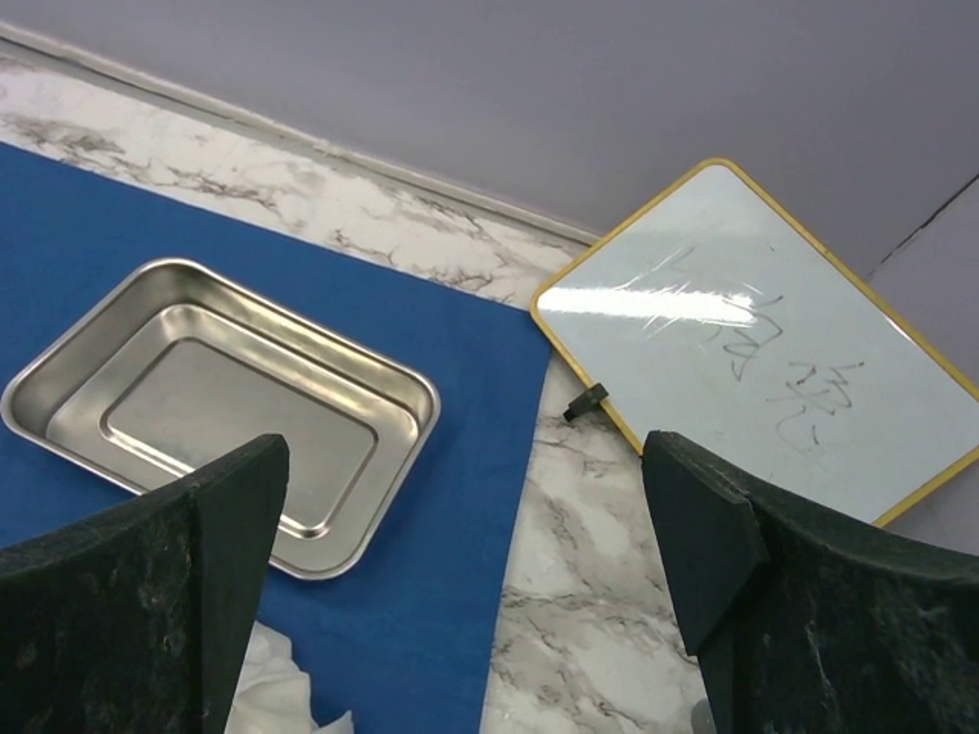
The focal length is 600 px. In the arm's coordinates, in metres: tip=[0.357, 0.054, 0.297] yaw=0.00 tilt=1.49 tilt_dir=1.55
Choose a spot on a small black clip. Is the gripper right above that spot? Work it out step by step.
Small black clip: pixel (597, 393)
Where the gripper would land: (379, 648)
Offset right in the picture ≈ 0.150 m
Offset up in the picture ≈ 0.182 m
Picture right, in the arm's axes = (cos(yaw), sin(yaw)) = (cos(0.00), sin(0.00)) = (1.000, 0.000)
Picture up, in the arm's axes = (-sin(yaw), cos(yaw)) = (0.000, 1.000)
Move = offset right · picture right + offset up · picture up = 0.150 · (1.000, 0.000) + 0.182 · (0.000, 1.000) = (0.150, 0.182) m
New position = tip + move = (0.357, 0.054) + (0.150, 0.182) = (0.507, 0.236) m
Length of the move = √(0.150² + 0.182²) = 0.236 m
Lined up (within 0.02 m)? 0.236 ≥ 0.02, so no
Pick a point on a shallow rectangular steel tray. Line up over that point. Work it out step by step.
Shallow rectangular steel tray: pixel (185, 366)
Where the gripper would land: (379, 648)
Offset right in the picture ≈ -0.157 m
Offset up in the picture ≈ 0.187 m
Picture right, in the arm's axes = (cos(yaw), sin(yaw)) = (cos(0.00), sin(0.00)) = (1.000, 0.000)
Picture up, in the arm's axes = (-sin(yaw), cos(yaw)) = (0.000, 1.000)
Move = offset right · picture right + offset up · picture up = -0.157 · (1.000, 0.000) + 0.187 · (0.000, 1.000) = (-0.157, 0.187) m
New position = tip + move = (0.357, 0.054) + (-0.157, 0.187) = (0.200, 0.241) m
Length of the move = √((-0.157)² + 0.187²) = 0.244 m
Already lined up (within 0.02 m)? 0.244 ≥ 0.02, so no
